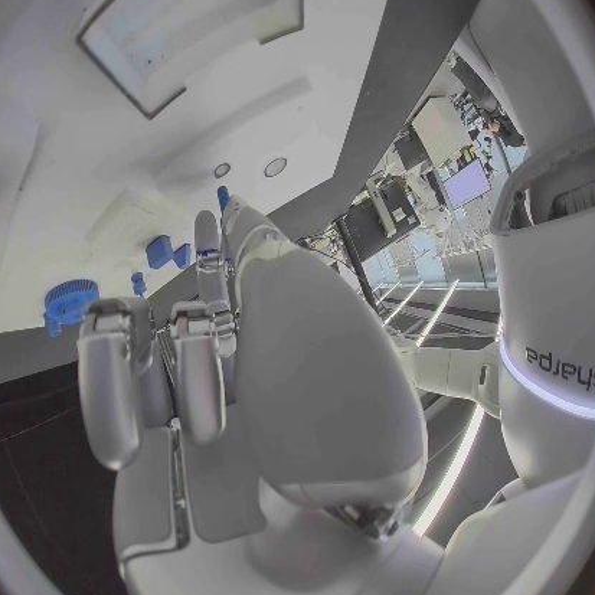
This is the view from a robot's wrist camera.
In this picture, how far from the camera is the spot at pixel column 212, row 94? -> 2.7 inches from the camera.
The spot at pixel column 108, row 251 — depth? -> The depth is 4.4 inches.
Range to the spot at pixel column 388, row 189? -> 50.0 inches.
